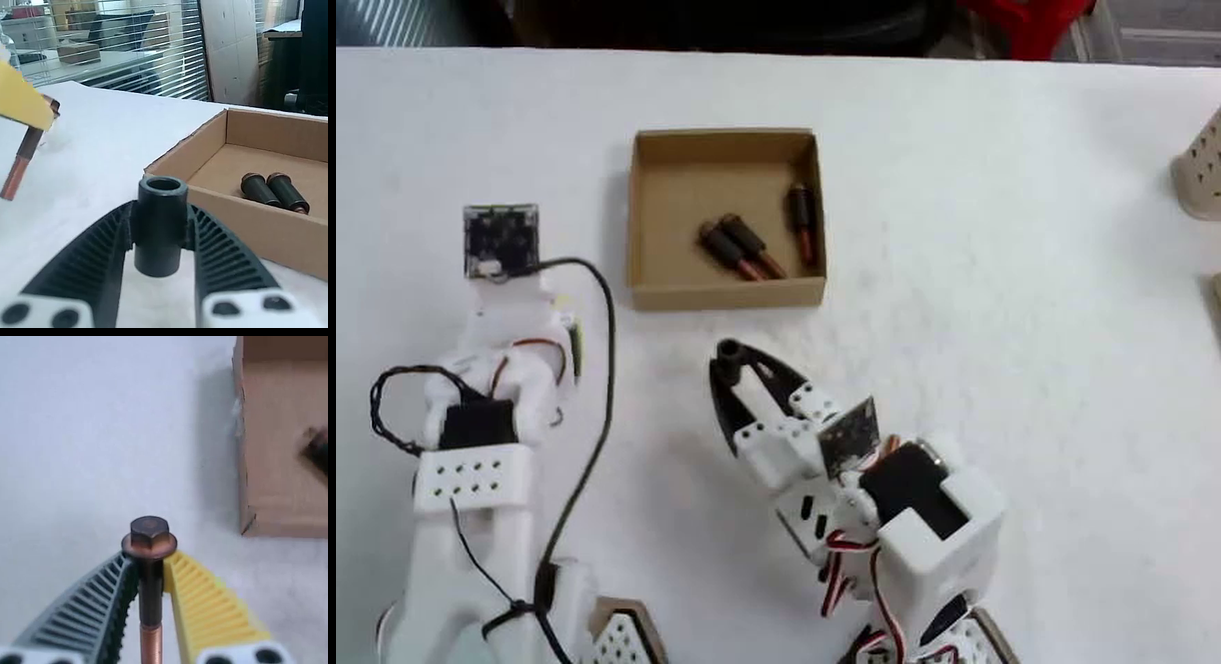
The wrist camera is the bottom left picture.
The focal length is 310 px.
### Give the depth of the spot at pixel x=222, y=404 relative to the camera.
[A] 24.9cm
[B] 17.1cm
[A]

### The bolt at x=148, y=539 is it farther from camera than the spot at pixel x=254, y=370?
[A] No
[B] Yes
[A]

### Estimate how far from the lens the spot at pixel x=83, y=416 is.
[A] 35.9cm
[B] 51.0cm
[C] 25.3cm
[C]

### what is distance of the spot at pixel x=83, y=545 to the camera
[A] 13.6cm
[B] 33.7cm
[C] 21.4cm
[C]

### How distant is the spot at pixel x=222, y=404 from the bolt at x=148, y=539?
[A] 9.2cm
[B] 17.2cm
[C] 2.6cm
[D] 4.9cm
[B]

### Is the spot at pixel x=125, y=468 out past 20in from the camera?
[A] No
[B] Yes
[A]

